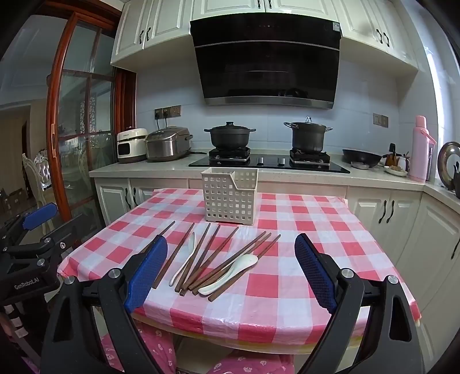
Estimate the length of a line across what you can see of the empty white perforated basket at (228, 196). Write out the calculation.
Physical size ≈ 14.7 cm
Opposite edges: (203, 195), (256, 197)
Apparent size = √((256 - 203)² + (197 - 195)²) = 53 px
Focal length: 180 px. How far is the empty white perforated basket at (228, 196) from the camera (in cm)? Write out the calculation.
Depth = focal length · physical size / apparent size = 180 · 14.7 / 53 = 49.9 cm
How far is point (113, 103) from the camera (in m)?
1.19
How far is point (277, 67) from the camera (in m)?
0.87
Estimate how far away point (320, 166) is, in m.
0.83
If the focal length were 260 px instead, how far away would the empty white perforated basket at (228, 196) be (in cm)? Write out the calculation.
Depth = focal length · physical size / apparent size = 260 · 14.7 / 53 = 72.1 cm
